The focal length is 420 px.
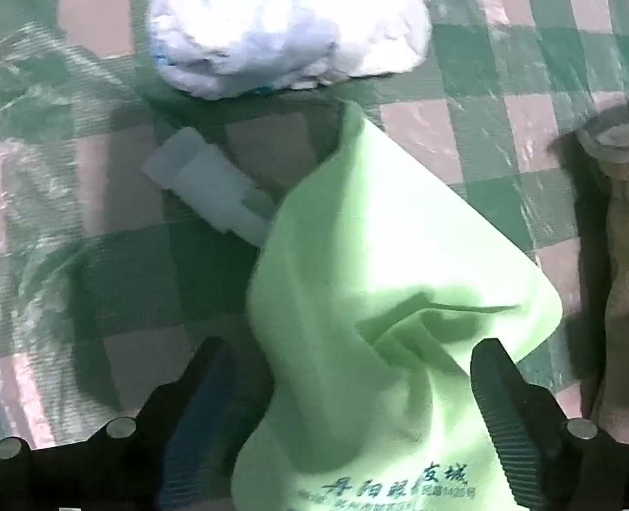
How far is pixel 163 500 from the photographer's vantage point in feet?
0.219

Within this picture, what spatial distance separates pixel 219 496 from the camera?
13.5 cm

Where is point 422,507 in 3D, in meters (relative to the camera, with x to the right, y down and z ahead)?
(0.033, 0.083, 0.116)

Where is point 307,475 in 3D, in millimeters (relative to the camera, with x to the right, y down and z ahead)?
(-3, 64, 111)

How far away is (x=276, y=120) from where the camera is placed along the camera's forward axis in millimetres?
143

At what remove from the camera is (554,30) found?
15.8 centimetres

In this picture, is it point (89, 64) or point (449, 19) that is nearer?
point (89, 64)

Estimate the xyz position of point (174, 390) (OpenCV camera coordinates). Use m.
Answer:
(-0.032, 0.031, 0.089)

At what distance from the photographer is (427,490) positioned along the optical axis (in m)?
0.118

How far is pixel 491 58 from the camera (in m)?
0.156

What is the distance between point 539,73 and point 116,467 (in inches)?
8.22

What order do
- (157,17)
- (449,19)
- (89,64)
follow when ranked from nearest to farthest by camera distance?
(157,17) → (89,64) → (449,19)

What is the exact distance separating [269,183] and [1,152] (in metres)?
0.100

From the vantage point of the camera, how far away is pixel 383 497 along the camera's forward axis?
0.111m

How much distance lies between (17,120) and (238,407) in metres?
0.128

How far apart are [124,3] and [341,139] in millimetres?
99

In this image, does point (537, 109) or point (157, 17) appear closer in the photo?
point (157, 17)

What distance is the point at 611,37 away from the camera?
0.163 metres

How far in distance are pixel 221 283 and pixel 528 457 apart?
0.347 feet

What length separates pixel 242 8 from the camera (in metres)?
0.090

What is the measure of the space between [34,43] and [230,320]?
0.403ft

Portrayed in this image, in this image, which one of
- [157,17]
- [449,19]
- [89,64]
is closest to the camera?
[157,17]

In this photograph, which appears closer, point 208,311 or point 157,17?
point 157,17
